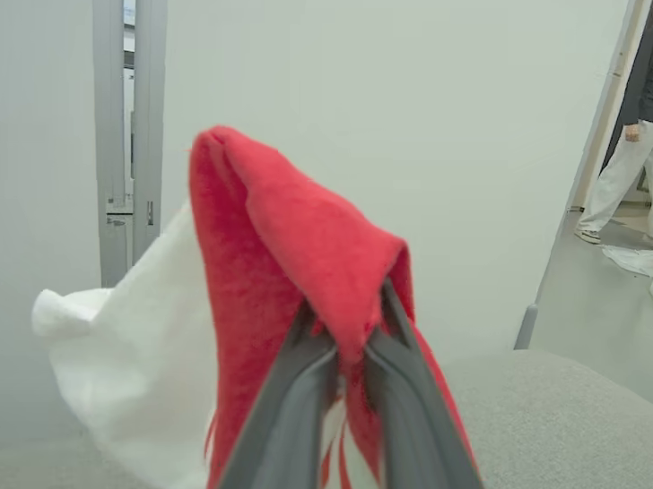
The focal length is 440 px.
The distance between the lens and pixel [463, 56] is 81 cm.
Pixel [336, 162] appears at a camera distance of 75 cm.
From the lens, pixel [210, 27] is about 60 cm away.
As far as I can tell, pixel [509, 276] is 108 cm from the camera.
The picture puts pixel [37, 90] at a depth of 53 cm.
